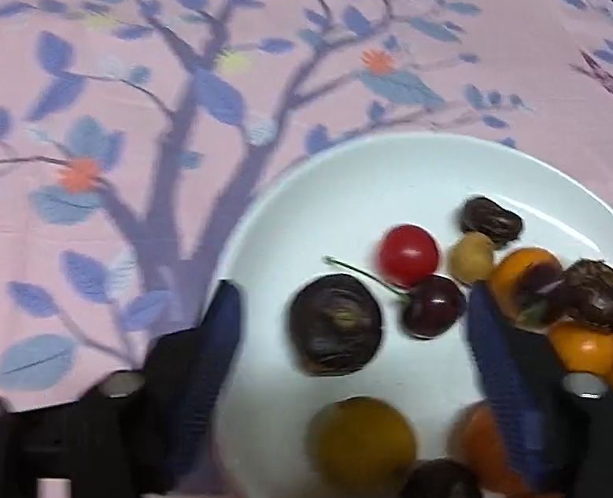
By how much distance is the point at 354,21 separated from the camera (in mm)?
374

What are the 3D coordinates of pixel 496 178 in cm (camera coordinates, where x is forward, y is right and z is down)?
(26.8, 11.2, -4.0)

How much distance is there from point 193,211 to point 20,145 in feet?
0.40

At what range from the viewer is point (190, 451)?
80 mm

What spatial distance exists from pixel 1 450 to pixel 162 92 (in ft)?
0.89

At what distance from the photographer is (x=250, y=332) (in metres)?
0.20

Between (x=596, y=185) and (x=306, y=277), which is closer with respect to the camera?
(x=306, y=277)

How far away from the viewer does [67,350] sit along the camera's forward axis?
19.9 centimetres

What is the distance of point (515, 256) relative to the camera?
221 millimetres

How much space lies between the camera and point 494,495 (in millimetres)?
181

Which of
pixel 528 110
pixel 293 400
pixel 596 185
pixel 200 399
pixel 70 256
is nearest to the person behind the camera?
pixel 200 399

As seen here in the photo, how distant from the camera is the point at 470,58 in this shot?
37.8 cm

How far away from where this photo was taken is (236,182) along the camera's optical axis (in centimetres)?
26.6

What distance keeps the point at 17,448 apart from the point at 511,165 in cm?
27.6

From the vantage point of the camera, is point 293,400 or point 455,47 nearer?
point 293,400

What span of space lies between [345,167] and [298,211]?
3.8 cm

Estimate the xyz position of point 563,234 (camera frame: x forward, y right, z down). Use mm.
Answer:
(262, 153, -4)

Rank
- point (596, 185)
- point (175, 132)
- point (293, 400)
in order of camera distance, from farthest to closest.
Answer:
1. point (596, 185)
2. point (175, 132)
3. point (293, 400)

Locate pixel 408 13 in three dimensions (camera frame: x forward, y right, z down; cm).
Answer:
(40.3, 9.2, -21.6)

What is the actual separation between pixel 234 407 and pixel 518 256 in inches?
5.83

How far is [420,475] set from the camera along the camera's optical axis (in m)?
0.16

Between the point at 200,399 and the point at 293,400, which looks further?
the point at 293,400

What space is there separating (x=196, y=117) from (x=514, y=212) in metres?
0.20
